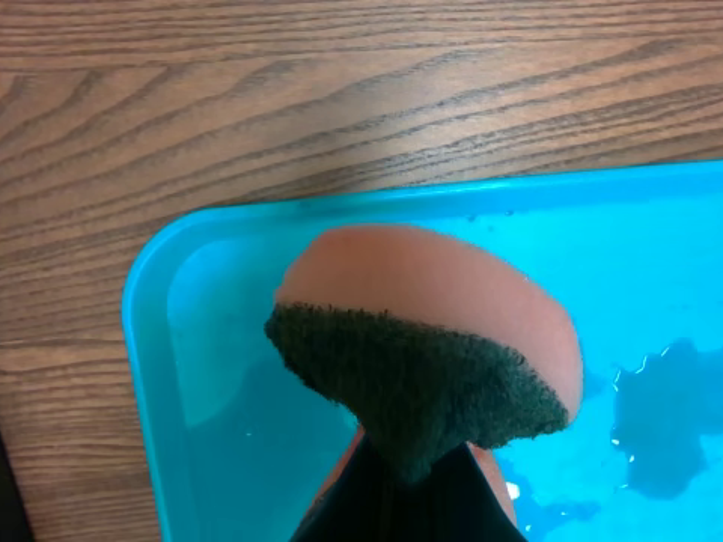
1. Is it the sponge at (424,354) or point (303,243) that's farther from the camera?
That's point (303,243).
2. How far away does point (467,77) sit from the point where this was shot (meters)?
The depth is 0.23 meters.
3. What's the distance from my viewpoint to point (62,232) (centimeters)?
About 24 centimeters.
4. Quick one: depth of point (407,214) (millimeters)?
The depth is 233 millimeters.
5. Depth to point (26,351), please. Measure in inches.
It's about 10 inches away.
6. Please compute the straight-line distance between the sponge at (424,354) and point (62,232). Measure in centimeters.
23 centimeters
